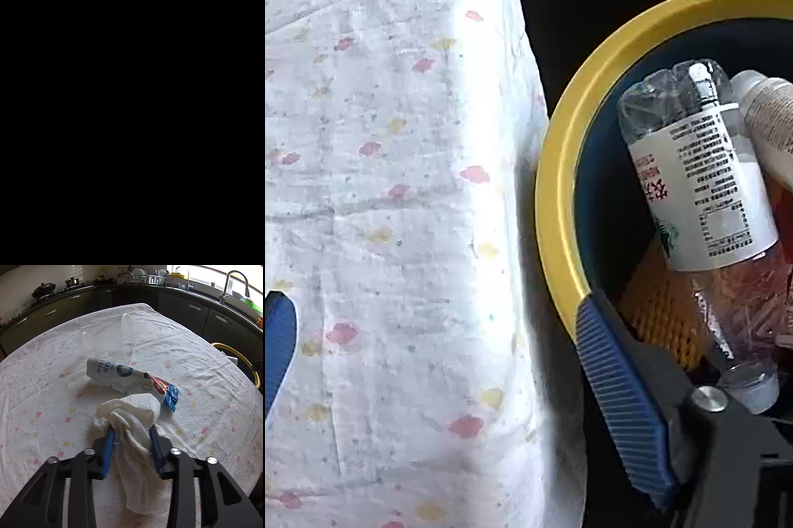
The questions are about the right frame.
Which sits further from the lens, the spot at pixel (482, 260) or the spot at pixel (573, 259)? the spot at pixel (573, 259)
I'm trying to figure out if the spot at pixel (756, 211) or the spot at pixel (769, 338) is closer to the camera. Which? the spot at pixel (756, 211)
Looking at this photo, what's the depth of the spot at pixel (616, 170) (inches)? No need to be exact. 10 inches
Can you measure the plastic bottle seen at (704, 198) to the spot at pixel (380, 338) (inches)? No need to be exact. 6 inches
